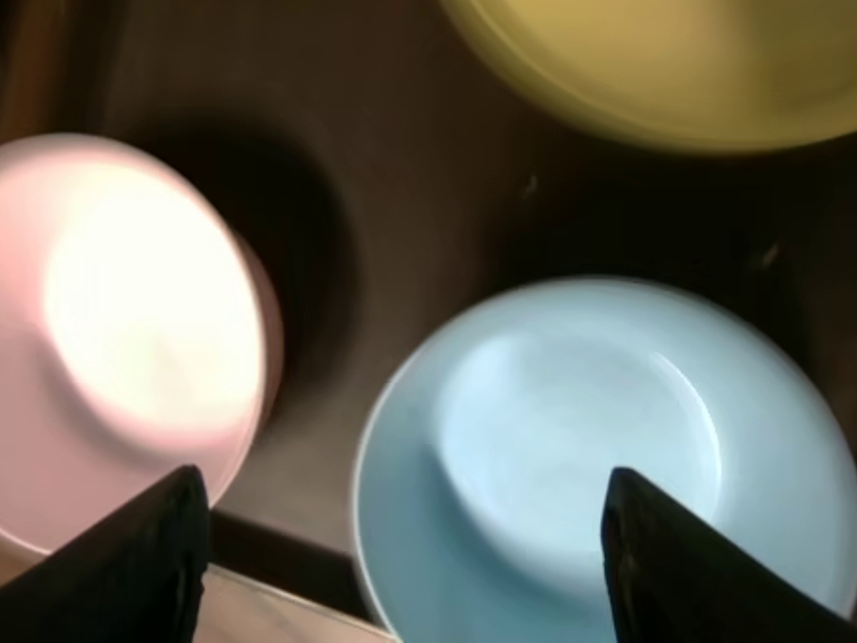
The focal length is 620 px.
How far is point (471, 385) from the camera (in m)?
0.203
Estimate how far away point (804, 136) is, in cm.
17.6
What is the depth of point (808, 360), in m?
0.189
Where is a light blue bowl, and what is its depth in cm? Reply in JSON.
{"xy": [592, 376], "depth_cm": 19.8}
